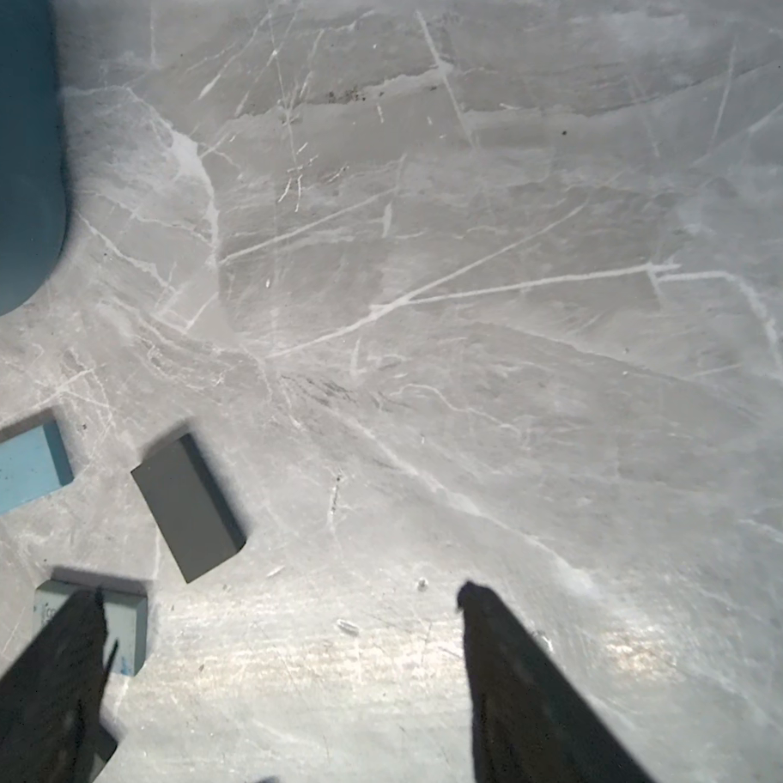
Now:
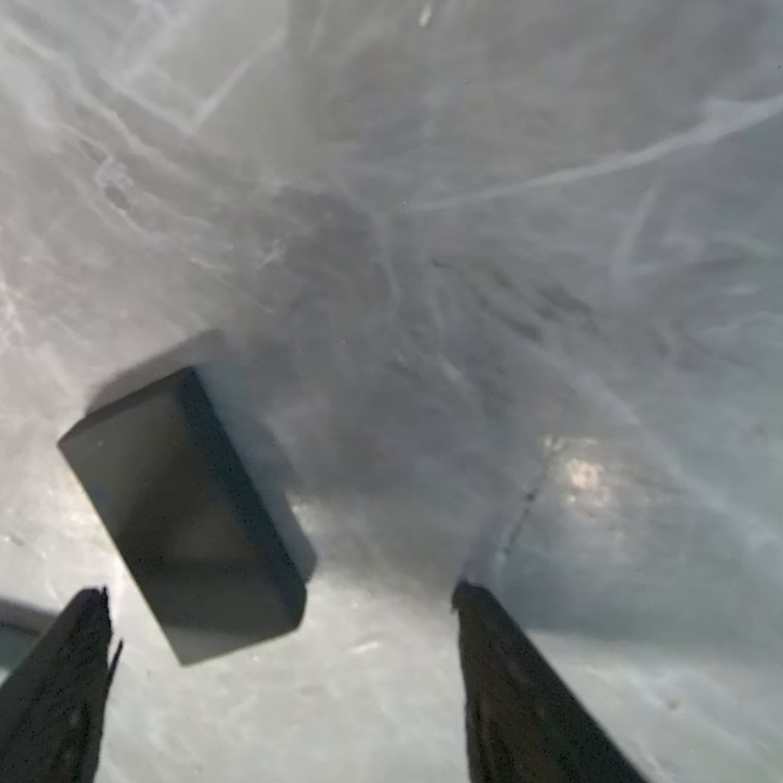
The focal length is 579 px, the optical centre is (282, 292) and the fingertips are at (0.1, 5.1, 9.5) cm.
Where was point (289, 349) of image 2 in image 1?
[229, 420]
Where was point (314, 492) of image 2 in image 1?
[246, 490]
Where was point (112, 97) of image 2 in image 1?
[154, 322]
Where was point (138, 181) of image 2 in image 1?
[164, 354]
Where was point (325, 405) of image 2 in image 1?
[246, 445]
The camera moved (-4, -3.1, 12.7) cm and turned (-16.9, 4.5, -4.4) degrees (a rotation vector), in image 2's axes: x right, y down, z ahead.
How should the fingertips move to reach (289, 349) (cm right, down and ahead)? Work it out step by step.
Match in image 1: (229, 420)
Lens distortion: small
Corrected for the turn = (229, 420) rotated by (16.9, -4.5, 4.4) degrees = (181, 241)
Disparity in x = 181 - 289 = -108 px
Pixels from centre = 181 - 282 = -101 px
Depth = (focal length · move right - pixels from centre · move ahead) / disparity = (579 · (-4) - (-101) · 12.7) / (-108) = (-2316 - (-1282.7)) / (-108) = -1033.3 / (-108) = 9.6 cm
Right of the camera = (x - centre x) · depth / focal length = (289 - 282) · 9.6 / 579 = 0.1 cm
Down from the camera = (y - centre y) · depth / focal length = (349 - 292) · 9.6 / 579 = 0.9 cm
From the fingertips = (right, down, depth) - fingertips = (0.1, 0.9, 9.6) - (0.1, 5.1, 9.5) = (0.0, -4.2, 0.1) cm
Between the fingers? no
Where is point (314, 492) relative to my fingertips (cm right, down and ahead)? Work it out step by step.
Match in image 1: (246, 490)
Lens distortion: small
Corrected for the turn = (246, 490) rotated by (16.9, -4.5, 4.4) degrees = (195, 308)
Disparity in y = 308 - 492 = -184 px
Pixels from centre = 308 - 292 = 16 px
Depth = (focal length · move down - pixels from centre · move ahead) / disparity = (579 · (-3.1) - 16 · 12.7) / (-184) = (-1794.9 - 203.2) / (-184) = -1998.1 / (-184) = 10.9 cm
Right of the camera ≈ 0.6 cm
Down from the camera ≈ 3.5 cm
From the fingertips = (right, down, depth) - fingertips = (0.6, 3.5, 10.9) - (0.1, 5.1, 9.5) = (0.5, -1.6, 1.4) cm
Between the fingers? no
